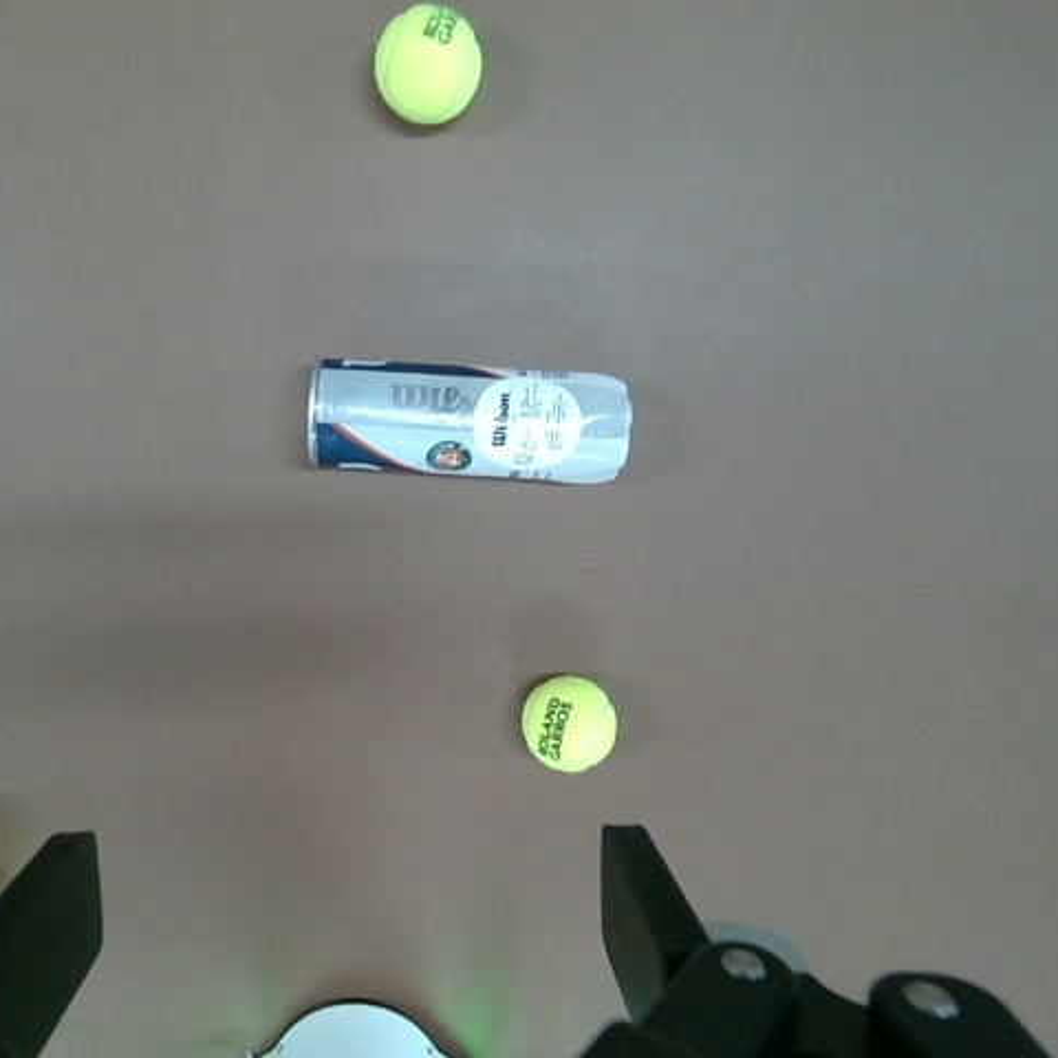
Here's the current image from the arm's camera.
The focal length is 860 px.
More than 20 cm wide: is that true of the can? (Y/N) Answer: N
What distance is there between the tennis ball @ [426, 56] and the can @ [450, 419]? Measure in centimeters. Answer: 22.2 cm
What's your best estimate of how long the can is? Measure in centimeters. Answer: 20.8 cm
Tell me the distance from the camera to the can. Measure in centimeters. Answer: 55.3 cm
